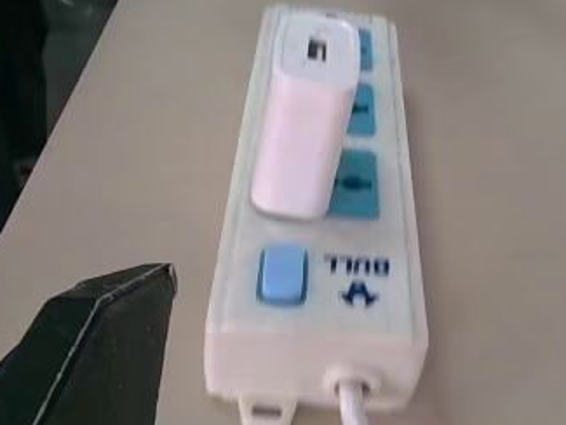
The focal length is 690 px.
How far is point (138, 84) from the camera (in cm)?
30.8
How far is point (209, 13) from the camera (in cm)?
36.1
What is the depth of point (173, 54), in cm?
32.9
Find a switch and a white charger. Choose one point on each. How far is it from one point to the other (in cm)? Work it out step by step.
Switch: at (284, 276), depth ≈ 18.1 cm
White charger: at (310, 115), depth ≈ 17.8 cm
Gap across the image ≈ 4.2 cm
Depth gap = 18.1 - 17.8 = 0.3 cm
Total distance = sqrt(gap across the image^2 + depth gap^2) = sqrt(4.2^2 + 0.3^2) = 4.2 cm
